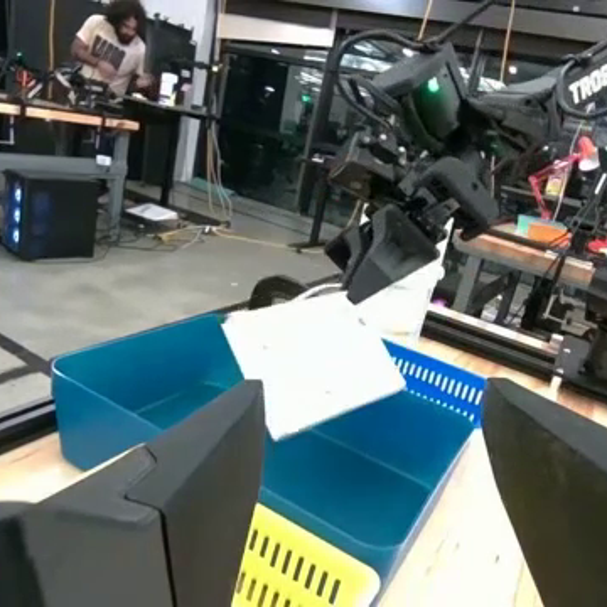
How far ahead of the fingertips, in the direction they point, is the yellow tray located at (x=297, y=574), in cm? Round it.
11

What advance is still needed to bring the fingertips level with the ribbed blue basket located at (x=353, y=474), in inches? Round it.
11

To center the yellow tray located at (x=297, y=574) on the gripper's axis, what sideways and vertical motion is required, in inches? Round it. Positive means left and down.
(1, 6)

